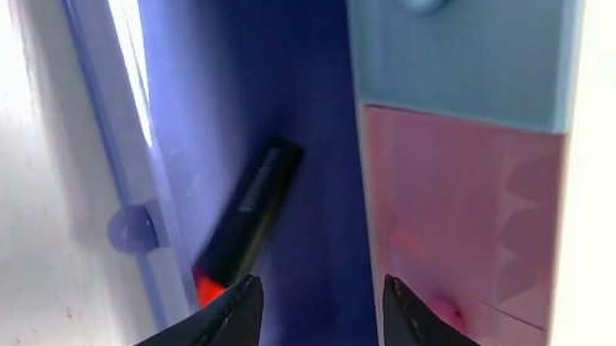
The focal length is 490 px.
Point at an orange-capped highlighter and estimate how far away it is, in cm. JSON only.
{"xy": [246, 224], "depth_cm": 23.4}
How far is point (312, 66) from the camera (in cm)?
24.2
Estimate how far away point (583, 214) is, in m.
0.125
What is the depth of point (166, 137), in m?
0.211
